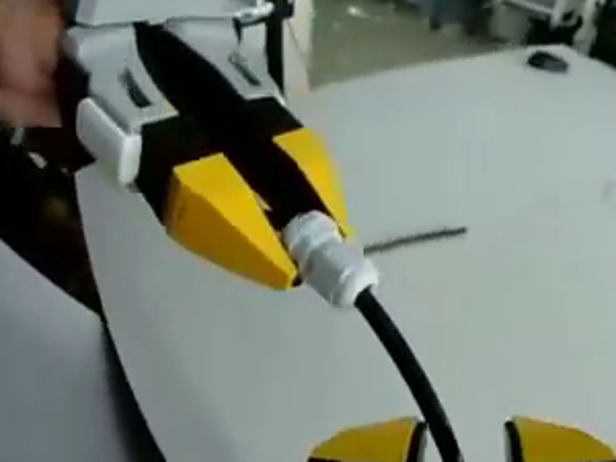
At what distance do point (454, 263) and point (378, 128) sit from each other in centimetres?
26.5

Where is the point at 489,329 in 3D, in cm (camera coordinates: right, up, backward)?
(15.3, -8.7, -34.5)

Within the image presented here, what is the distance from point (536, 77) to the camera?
77.3cm

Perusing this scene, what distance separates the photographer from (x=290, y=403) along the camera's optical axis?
310 mm

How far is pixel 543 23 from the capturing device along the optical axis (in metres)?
2.400

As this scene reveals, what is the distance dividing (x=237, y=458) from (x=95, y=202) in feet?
1.155

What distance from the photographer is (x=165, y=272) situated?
0.410 m

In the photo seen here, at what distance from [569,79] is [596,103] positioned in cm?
12.1

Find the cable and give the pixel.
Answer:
[411,358]

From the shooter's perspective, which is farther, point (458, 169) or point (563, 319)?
point (458, 169)

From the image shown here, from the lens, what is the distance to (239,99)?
0.166m

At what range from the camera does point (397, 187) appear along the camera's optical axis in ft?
1.620

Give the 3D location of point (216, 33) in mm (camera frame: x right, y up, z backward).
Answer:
(-49, 91, -193)

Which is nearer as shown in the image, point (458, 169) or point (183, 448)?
point (183, 448)

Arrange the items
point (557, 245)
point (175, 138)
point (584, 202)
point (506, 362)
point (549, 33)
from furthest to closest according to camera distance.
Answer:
point (549, 33) → point (584, 202) → point (557, 245) → point (506, 362) → point (175, 138)

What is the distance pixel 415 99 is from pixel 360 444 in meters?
0.654

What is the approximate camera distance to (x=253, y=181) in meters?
0.160

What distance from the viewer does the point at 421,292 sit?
38.1cm
